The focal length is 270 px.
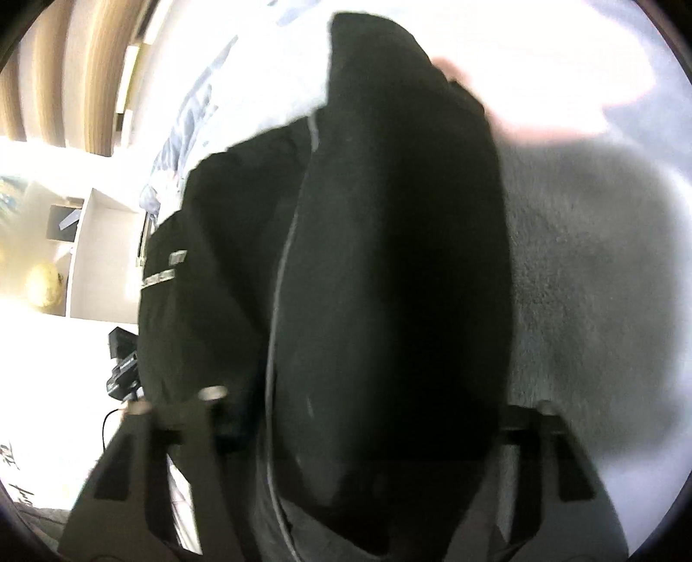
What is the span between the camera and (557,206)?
6.4 cm

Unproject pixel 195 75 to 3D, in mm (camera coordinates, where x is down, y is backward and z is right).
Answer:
(-488, -425, -359)

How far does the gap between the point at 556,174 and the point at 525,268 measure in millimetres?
35

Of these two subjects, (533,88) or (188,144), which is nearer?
(533,88)

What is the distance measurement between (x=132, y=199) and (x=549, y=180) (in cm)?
132.8

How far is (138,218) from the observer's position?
3.014ft

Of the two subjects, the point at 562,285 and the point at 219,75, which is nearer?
the point at 562,285

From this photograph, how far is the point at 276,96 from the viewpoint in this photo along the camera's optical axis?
0.235 metres

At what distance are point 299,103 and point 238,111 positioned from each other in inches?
8.45

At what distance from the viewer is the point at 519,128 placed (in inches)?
2.85

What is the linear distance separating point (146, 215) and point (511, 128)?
3.883 ft

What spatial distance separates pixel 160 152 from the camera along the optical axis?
2.131ft

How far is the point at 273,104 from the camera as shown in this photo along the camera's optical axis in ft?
0.771

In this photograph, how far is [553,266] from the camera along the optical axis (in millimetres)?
65

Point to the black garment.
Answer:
[389, 260]

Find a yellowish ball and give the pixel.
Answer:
[43, 285]

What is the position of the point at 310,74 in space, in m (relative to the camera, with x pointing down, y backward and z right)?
(-0.184, -0.188, -0.031)

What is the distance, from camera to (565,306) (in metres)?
0.062

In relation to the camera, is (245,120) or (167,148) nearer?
(245,120)
